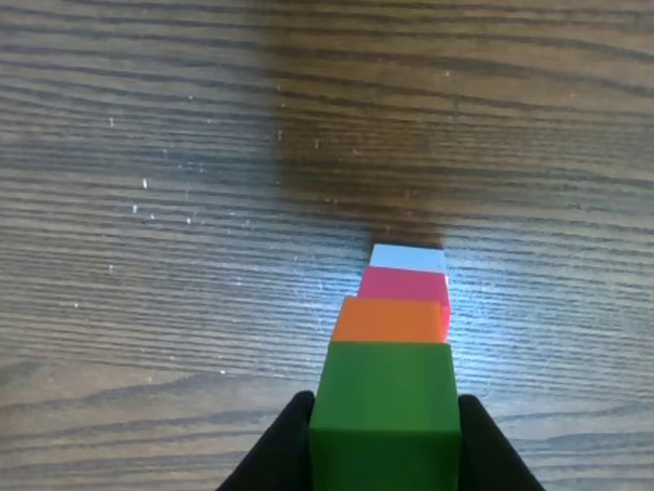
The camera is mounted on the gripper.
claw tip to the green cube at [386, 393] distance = 1.5 centimeters
